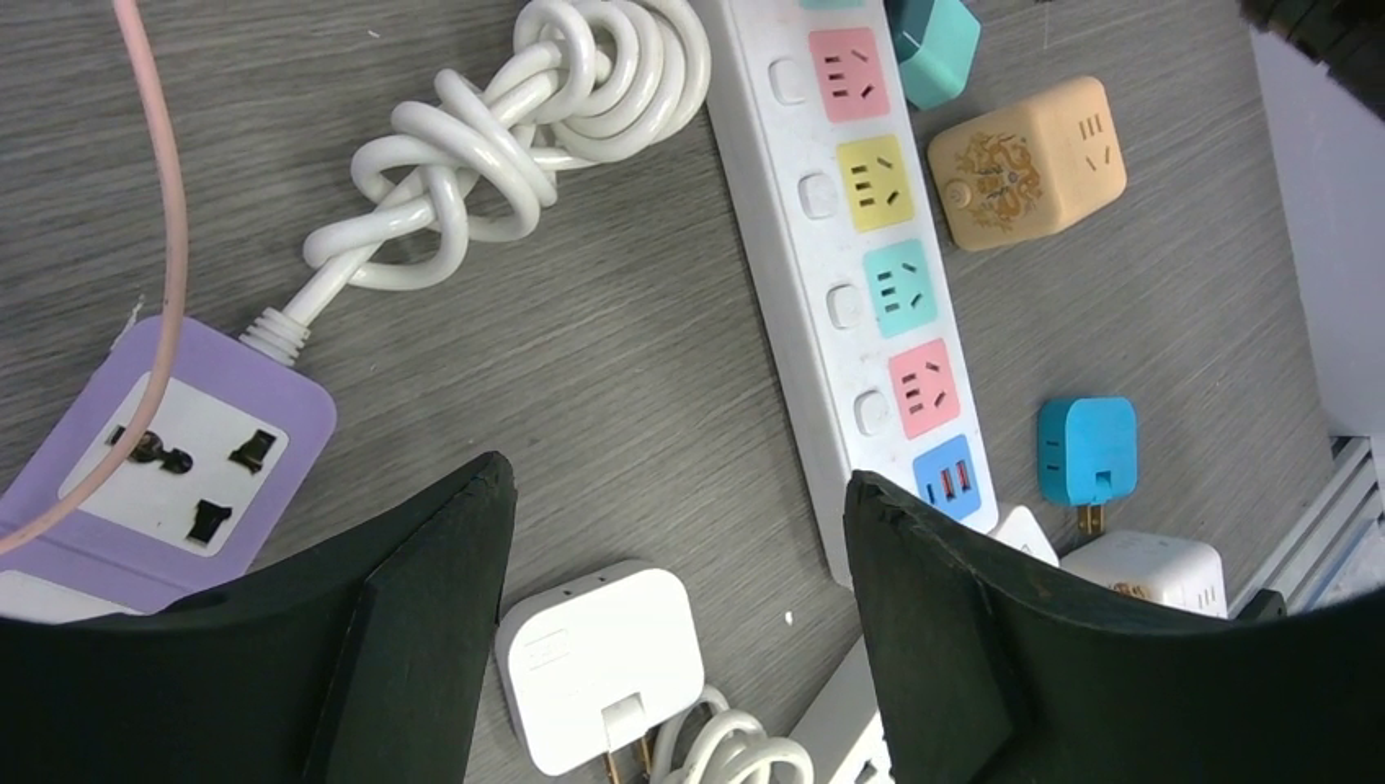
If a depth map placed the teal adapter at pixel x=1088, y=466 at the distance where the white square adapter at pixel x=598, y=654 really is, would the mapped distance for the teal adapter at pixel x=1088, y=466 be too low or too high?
too low
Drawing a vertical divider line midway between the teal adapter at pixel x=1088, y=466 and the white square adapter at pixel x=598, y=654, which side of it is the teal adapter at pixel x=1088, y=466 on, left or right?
right
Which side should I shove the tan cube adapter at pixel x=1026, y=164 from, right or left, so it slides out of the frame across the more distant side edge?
right
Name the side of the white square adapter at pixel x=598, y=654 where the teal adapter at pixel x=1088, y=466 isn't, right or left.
left
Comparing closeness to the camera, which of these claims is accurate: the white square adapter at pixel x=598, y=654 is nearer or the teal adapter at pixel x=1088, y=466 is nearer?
the white square adapter is nearer
